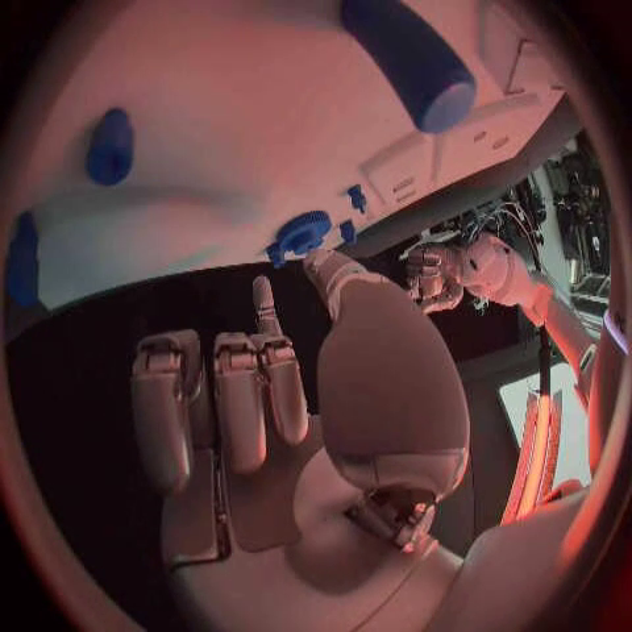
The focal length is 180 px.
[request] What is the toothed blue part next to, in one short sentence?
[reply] It is next to a couple of small blue pieces on the pale surface.
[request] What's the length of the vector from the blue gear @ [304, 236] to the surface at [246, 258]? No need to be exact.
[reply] 3 inches
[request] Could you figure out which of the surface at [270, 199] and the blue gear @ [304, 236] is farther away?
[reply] Probably the blue gear @ [304, 236].
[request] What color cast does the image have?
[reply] Reddish-pink tint
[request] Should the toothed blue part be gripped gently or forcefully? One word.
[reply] Gently
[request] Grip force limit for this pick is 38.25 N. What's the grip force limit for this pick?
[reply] 38.25 N
